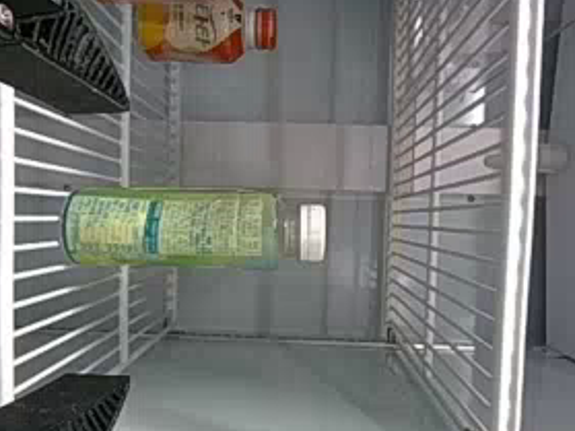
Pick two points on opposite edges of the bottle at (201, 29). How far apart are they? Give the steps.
Real span ≈ 12.7 cm
Edge pixels: (139, 29), (277, 29)
Apparent span = 277 − 139 = 138 px
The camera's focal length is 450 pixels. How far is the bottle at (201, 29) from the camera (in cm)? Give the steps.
Depth = focal length × real span / apparent span = 450 × 12.7 / 138 = 41.4 cm
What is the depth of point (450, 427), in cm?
33.4
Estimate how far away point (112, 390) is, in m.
0.162
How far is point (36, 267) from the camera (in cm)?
57.9
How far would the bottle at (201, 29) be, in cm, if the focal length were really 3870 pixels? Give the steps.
Depth = focal length × real span / apparent span = 3870 × 12.7 / 138 = 356.2 cm
